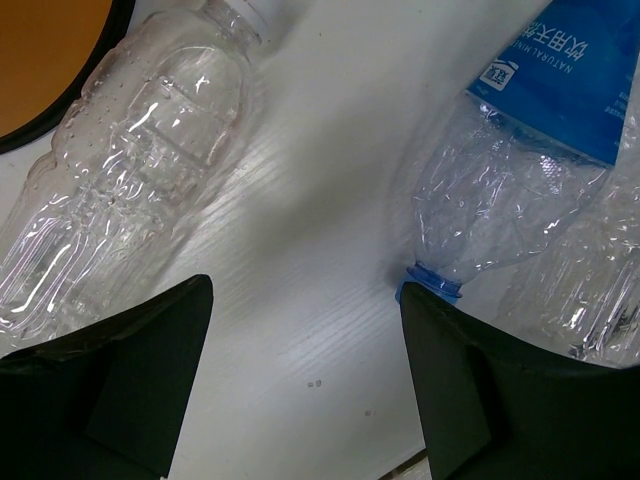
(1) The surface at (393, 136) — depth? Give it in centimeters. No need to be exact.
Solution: approximately 22 centimeters
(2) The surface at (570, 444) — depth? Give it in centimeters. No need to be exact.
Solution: approximately 5 centimeters
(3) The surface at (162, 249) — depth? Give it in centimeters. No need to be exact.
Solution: approximately 23 centimeters
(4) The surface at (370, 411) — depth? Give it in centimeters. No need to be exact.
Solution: approximately 25 centimeters
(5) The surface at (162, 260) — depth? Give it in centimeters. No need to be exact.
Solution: approximately 23 centimeters
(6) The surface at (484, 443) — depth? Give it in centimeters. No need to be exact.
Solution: approximately 7 centimeters
